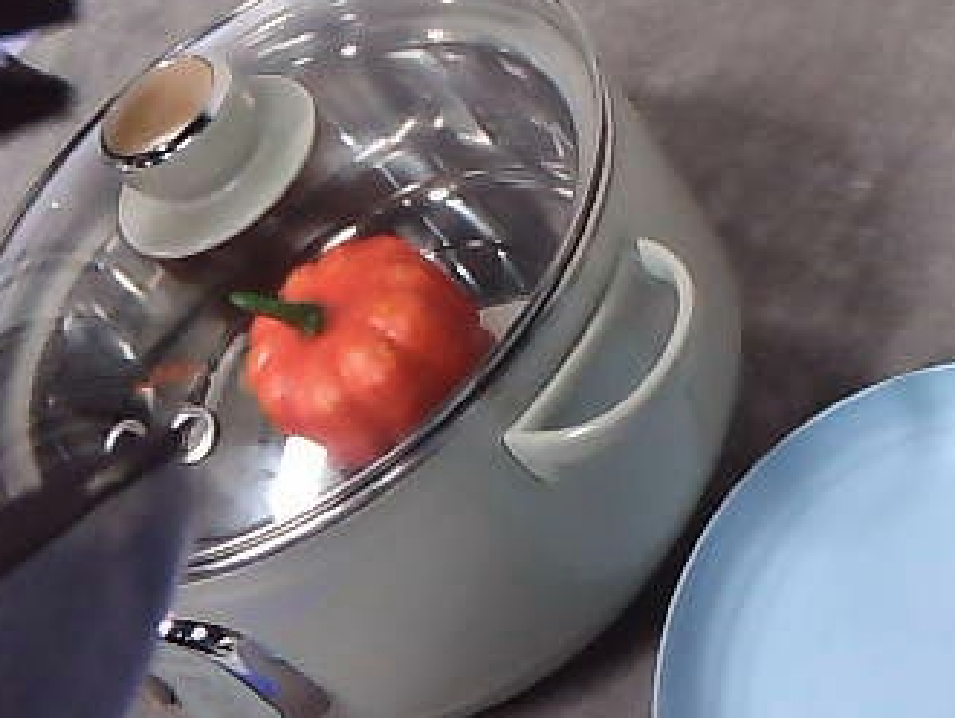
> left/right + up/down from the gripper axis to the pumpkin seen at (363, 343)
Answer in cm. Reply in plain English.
Aligning the claw with the pumpkin seen at (363, 343) in the gripper's frame takes 9.3 cm to the left and 12.0 cm down.
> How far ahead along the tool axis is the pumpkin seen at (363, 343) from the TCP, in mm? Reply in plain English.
To be level with the pumpkin seen at (363, 343), the gripper must still advance 263 mm.
